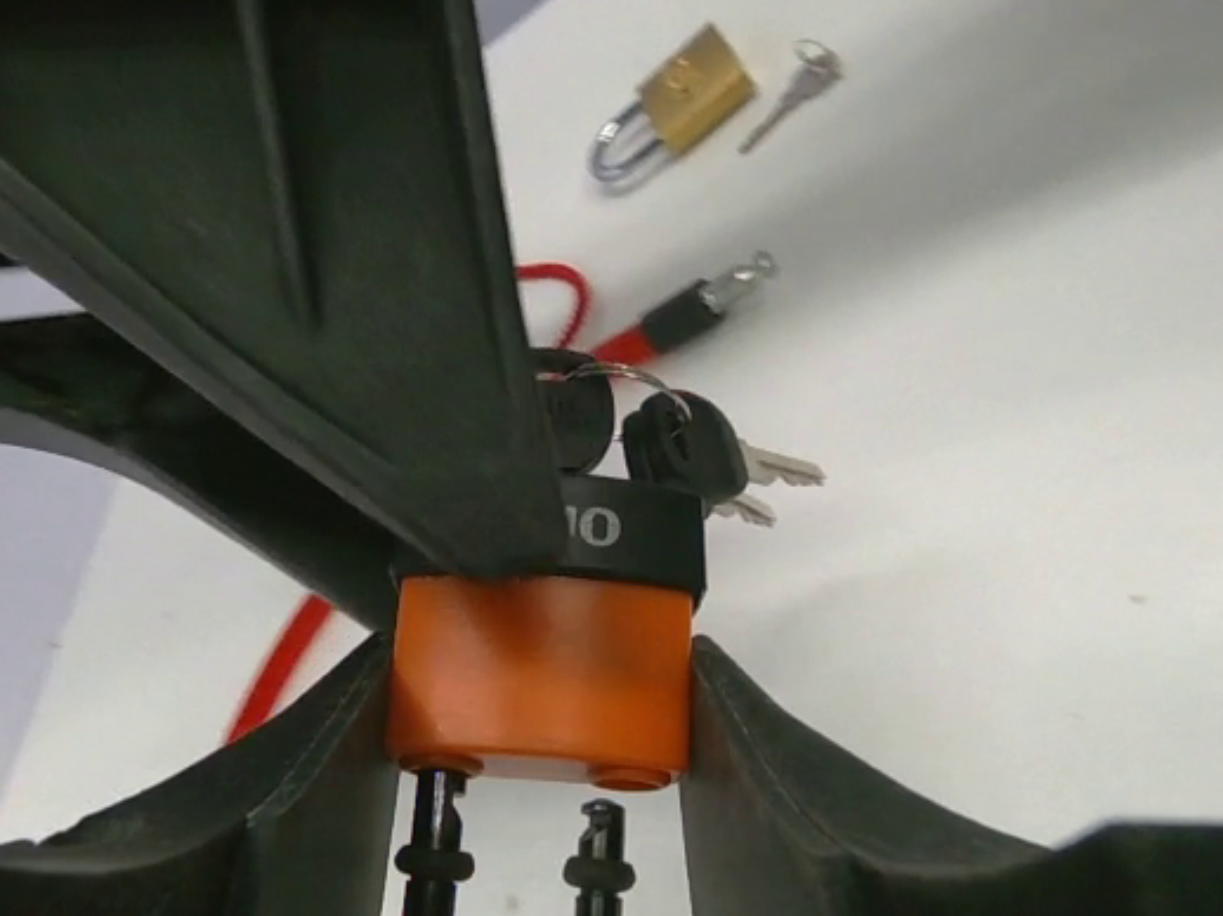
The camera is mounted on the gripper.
Q1. After exchanging the two side halves of this picture, would the left half contain the small key at (818, 74)?
A) no
B) yes
A1. B

Q2. Would you need to subtract from the small key at (818, 74)'s x-coordinate to reach the centre's x?
A) no
B) yes
A2. B

